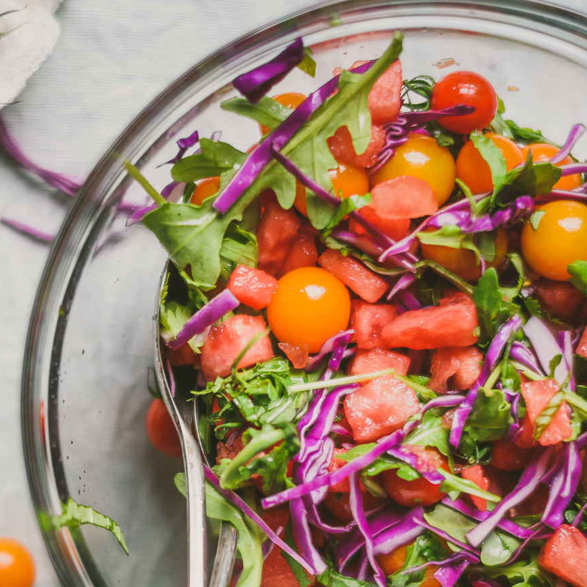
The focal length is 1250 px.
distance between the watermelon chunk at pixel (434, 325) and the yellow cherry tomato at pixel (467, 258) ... 0.03 metres
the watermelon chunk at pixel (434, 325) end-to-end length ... 0.03 metres
